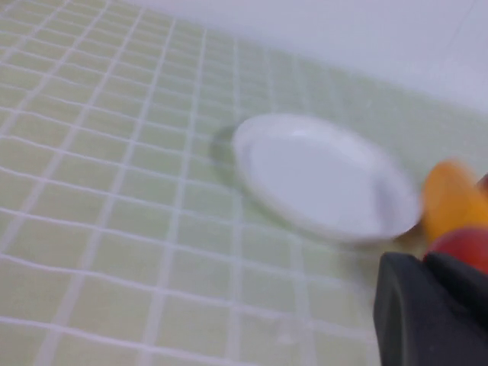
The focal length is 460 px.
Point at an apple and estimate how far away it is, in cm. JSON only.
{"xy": [465, 244], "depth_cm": 31.9}
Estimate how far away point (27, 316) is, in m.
0.244
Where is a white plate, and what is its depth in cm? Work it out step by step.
Location: (320, 175)
Edge pixels: (233, 136), (416, 222)
Apparent size = sqrt((416 - 233)^2 + (222 - 136)^2) = 202 px
Actual size ≈ 18.0 cm
Distance from the camera = focal length * actual size / apparent size = 460 * 18.0 / 202 = 41.0 cm
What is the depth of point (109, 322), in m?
0.256
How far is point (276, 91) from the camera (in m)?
0.589
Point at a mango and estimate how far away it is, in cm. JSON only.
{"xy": [450, 201], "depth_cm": 39.4}
